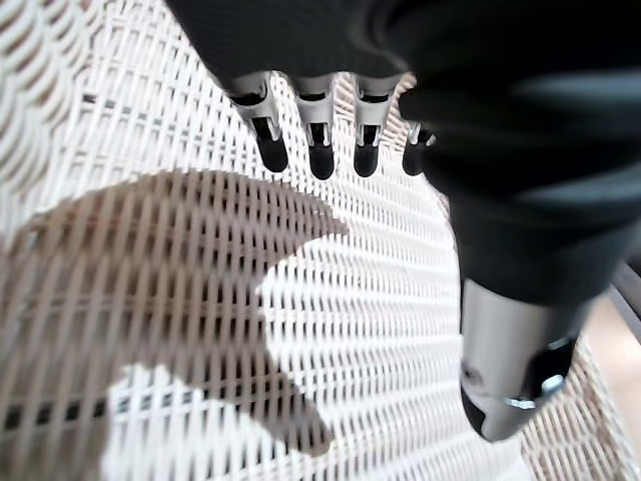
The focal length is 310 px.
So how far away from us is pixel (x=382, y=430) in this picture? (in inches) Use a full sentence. The distance between the lens and pixel (x=382, y=430) is 6.0 in.
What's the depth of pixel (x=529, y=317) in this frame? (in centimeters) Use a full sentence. From the lens, pixel (x=529, y=317) is about 6.3 cm away.
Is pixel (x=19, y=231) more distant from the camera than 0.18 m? no
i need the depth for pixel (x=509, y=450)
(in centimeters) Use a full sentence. Along the camera's viewing axis, pixel (x=509, y=450) is 21.6 cm out.
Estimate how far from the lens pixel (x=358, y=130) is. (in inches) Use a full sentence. Measured from the camera, pixel (x=358, y=130) is 5.3 in away.
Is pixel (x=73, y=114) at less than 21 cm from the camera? yes
